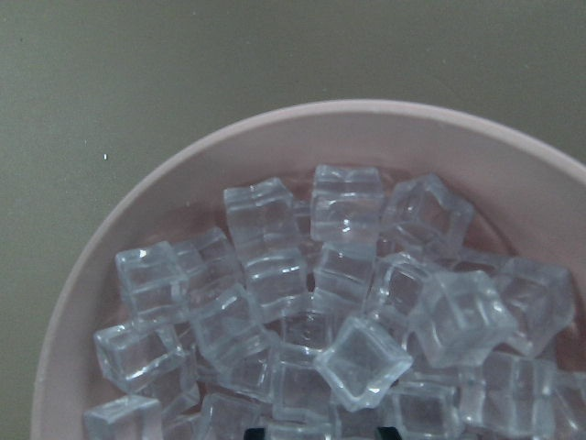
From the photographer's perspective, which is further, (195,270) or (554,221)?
(195,270)

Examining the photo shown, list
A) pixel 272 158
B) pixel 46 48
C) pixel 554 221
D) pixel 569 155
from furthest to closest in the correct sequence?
1. pixel 46 48
2. pixel 569 155
3. pixel 272 158
4. pixel 554 221

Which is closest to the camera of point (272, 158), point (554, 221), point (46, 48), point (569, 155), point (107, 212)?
point (554, 221)

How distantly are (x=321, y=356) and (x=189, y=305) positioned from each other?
0.052 metres

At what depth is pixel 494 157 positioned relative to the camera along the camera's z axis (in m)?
0.116

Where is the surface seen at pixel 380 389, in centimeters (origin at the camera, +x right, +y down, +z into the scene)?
(3.0, 5.7, 14.6)

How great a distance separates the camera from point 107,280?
0.150 metres

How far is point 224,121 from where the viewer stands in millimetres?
242

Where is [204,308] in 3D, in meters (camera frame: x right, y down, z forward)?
(-0.034, 0.033, 0.161)

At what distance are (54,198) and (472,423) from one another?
26.4 centimetres

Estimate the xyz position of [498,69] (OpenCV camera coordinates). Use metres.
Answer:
(0.097, -0.072, 0.201)

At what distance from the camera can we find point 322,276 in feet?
0.521

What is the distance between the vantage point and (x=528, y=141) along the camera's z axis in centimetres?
10.3

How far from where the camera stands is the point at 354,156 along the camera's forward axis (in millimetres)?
148

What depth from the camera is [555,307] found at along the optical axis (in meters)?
0.139

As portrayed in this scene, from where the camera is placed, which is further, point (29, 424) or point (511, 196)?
point (29, 424)

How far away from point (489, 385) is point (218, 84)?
20.1cm

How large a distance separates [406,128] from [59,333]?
0.130m

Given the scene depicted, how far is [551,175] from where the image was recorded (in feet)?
0.348

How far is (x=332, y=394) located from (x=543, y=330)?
2.92 inches

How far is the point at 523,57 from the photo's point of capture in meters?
0.198

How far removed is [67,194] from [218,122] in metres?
0.112
